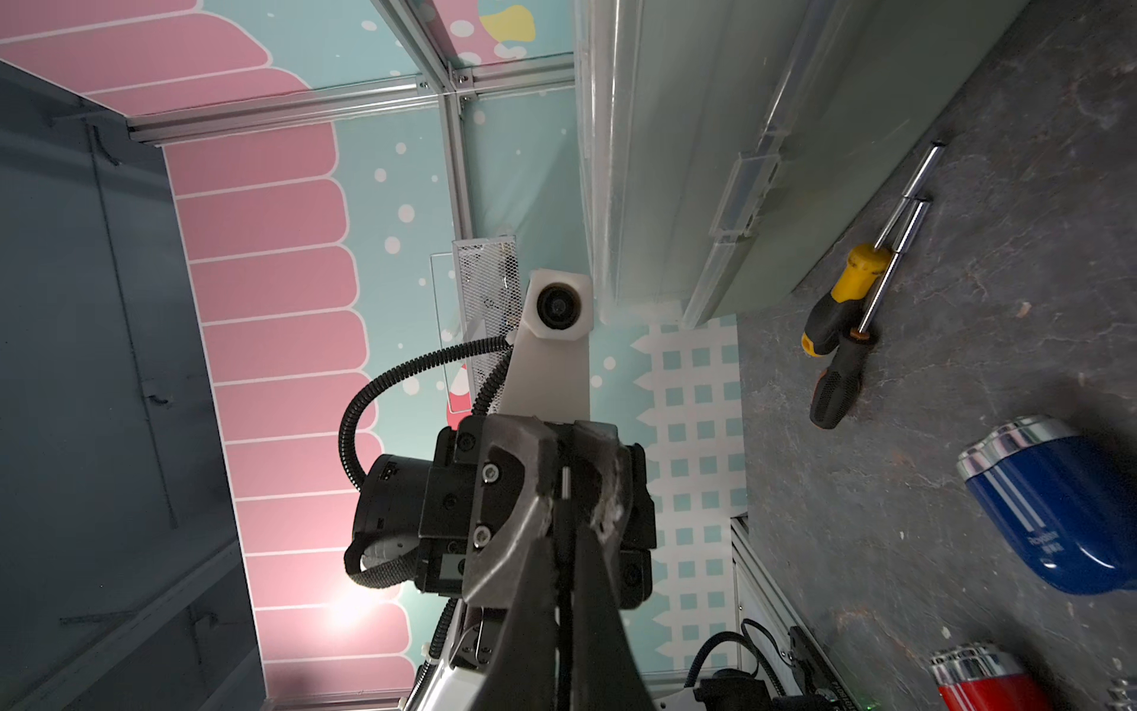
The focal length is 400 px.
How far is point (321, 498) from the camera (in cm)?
76.2
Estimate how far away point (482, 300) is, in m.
0.54
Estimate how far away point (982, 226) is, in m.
0.23
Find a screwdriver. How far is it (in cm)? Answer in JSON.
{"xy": [838, 383], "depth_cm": 34.5}
